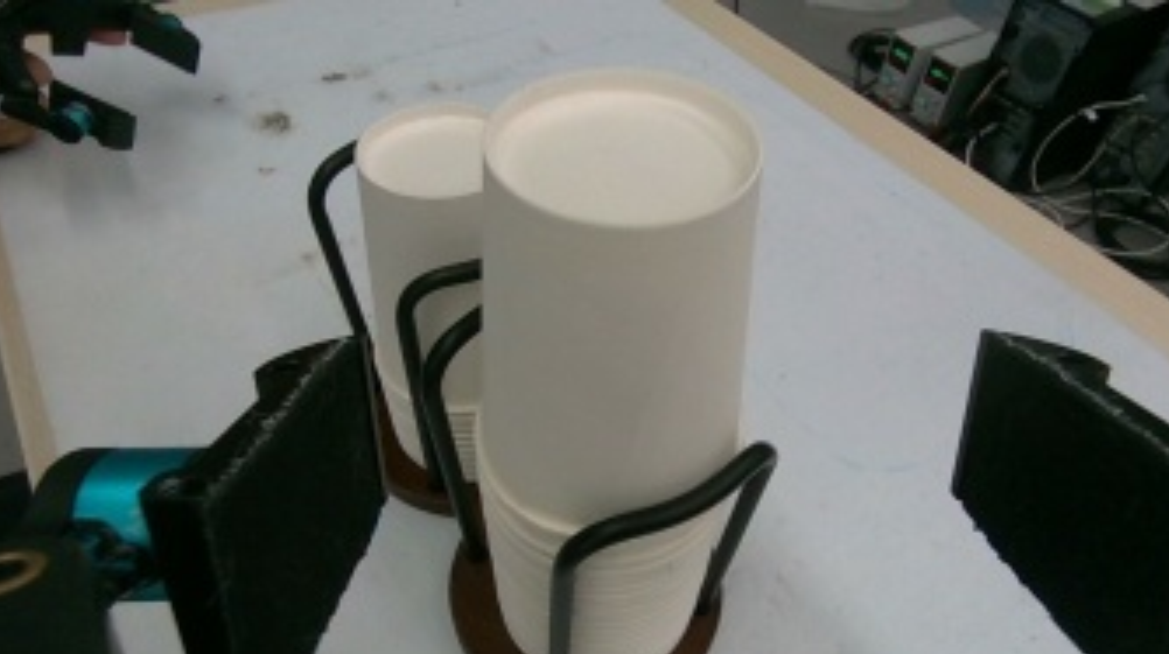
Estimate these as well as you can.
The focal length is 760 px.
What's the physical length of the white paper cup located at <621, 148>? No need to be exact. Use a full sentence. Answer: At its longest, the white paper cup located at <621, 148> measures roughly 4 in.
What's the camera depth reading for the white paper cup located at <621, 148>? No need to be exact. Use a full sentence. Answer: The camera's distance to the white paper cup located at <621, 148> comes out to 6 in.
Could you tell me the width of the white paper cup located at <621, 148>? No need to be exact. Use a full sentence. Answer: For the white paper cup located at <621, 148>, the width is 2 in.
